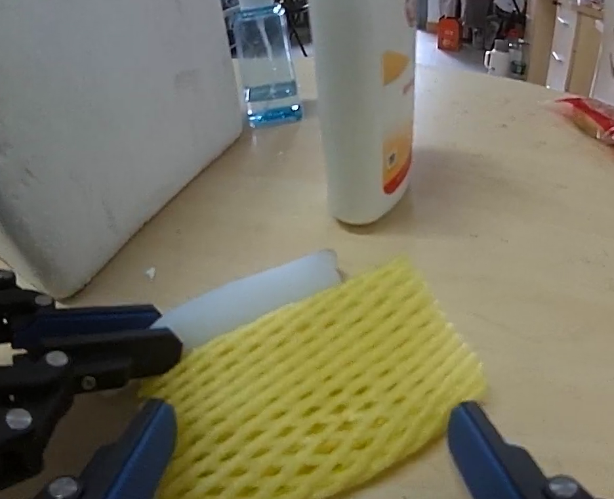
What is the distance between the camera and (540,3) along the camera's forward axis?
157.9 centimetres

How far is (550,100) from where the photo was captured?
297 millimetres

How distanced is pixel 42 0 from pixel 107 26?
37 millimetres

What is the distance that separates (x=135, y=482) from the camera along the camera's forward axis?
0.076 meters

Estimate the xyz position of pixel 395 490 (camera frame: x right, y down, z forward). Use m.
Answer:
(0.028, 0.074, 0.107)

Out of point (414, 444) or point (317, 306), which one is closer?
point (414, 444)

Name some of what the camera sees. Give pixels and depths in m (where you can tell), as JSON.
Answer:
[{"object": "yellow foam net", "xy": [311, 394]}, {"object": "lotion bottle", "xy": [364, 66], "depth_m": 0.138}]

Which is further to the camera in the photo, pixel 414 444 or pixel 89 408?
pixel 89 408

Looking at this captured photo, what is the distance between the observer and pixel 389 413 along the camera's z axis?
0.118 metres

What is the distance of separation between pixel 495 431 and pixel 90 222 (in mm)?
188

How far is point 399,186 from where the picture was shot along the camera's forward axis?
0.621 feet

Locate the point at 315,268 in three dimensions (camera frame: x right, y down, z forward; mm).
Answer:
(4, 8, 164)

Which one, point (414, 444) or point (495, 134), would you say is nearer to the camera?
point (414, 444)

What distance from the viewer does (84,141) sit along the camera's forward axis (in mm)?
159

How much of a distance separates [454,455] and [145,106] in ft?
0.663

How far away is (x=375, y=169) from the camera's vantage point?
17.0 centimetres

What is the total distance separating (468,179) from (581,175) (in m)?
0.086

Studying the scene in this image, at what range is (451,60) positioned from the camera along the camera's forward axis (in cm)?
243.9
